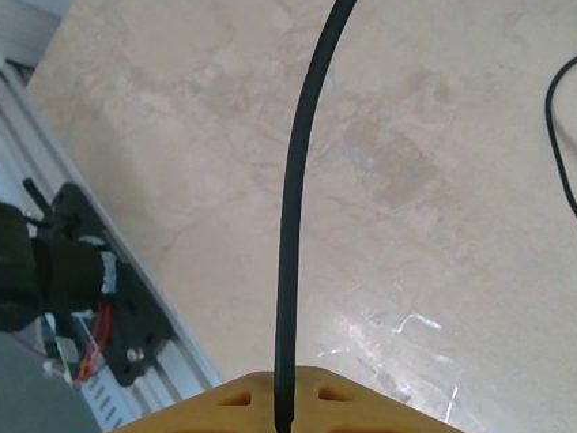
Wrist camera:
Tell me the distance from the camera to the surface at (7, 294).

Its depth is about 360 mm.

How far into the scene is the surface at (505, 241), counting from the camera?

295 mm, roughly.

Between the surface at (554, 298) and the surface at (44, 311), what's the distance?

Best guess: 349 mm.

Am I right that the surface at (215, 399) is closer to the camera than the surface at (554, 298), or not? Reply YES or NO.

YES.

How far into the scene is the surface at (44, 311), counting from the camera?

406 mm from the camera.

